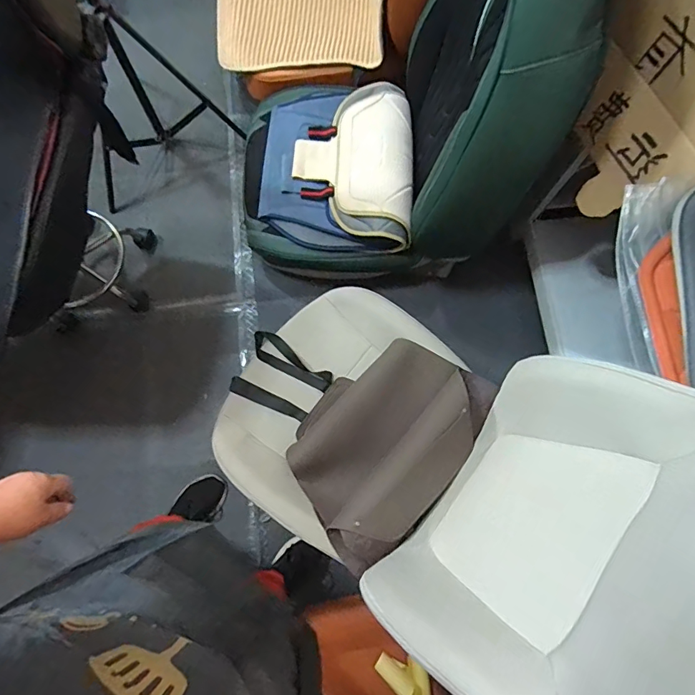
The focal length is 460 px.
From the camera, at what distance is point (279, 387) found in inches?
38.22

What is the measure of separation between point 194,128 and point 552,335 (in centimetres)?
117.0

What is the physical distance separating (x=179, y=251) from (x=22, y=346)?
1.580ft

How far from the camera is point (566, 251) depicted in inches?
50.04

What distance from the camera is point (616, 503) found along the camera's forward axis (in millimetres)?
597

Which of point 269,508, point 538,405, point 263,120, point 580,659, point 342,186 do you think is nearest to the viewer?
point 580,659

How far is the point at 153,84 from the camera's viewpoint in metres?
1.252

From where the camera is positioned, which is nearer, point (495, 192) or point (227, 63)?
point (495, 192)

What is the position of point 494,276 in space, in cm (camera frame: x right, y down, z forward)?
(39.9, -19.2, 126.1)

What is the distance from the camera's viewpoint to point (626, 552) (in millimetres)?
539

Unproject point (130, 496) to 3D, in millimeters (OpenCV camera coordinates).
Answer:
(-541, 372, 1160)

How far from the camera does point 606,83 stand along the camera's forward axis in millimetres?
832

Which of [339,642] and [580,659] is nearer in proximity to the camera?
[580,659]

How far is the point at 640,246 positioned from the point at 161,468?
45.86 inches

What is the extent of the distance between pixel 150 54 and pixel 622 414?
1.366m

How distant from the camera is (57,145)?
712mm

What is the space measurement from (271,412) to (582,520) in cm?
58.0

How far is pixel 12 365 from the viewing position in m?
1.101

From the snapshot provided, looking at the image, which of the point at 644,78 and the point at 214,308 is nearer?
the point at 644,78

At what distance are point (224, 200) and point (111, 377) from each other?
59.4 centimetres

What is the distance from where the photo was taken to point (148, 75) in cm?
122.7

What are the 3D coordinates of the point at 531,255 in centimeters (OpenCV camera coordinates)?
(49.2, -24.5, 123.9)

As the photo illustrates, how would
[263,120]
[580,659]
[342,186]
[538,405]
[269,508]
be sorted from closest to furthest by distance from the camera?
[580,659], [538,405], [269,508], [342,186], [263,120]
